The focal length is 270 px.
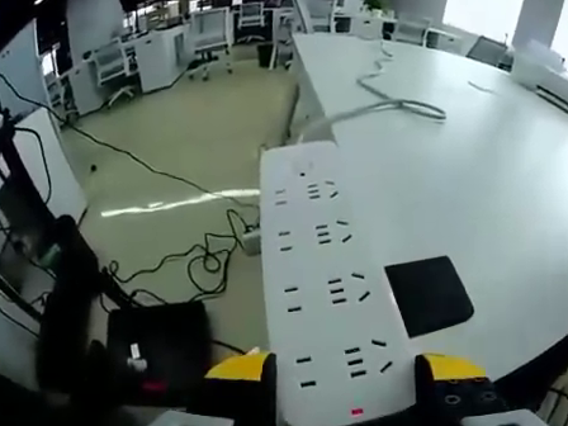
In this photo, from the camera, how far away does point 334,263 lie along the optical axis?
0.516 ft

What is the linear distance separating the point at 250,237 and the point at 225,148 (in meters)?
0.896

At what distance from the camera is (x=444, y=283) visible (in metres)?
0.151

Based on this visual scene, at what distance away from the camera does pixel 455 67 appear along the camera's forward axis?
677 mm

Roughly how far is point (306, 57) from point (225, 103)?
194.1cm

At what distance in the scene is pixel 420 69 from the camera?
0.573 meters

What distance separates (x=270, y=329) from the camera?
0.135 m

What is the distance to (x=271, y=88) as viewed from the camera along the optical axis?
2.542 m

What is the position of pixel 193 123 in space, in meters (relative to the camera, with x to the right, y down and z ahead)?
(-0.779, -0.738, 2.055)

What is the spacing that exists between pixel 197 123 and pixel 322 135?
6.598ft

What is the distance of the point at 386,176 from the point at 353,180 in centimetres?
3.3

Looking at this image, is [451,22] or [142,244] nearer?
[142,244]

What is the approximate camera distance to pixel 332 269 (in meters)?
0.154

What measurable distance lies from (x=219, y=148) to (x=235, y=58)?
2.816 m

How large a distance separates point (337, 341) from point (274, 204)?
110 mm

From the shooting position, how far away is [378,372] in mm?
108

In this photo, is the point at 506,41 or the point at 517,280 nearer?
the point at 517,280

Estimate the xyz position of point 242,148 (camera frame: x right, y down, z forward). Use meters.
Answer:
(-0.277, -0.412, 1.692)

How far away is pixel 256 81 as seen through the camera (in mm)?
2717

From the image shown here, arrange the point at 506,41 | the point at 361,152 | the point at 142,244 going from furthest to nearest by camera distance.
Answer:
the point at 506,41
the point at 142,244
the point at 361,152

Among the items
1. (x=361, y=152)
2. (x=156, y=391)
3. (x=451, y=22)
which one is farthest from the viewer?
(x=451, y=22)

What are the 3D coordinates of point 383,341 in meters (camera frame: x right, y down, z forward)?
(0.049, 0.066, 0.118)

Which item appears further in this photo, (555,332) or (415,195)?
(415,195)
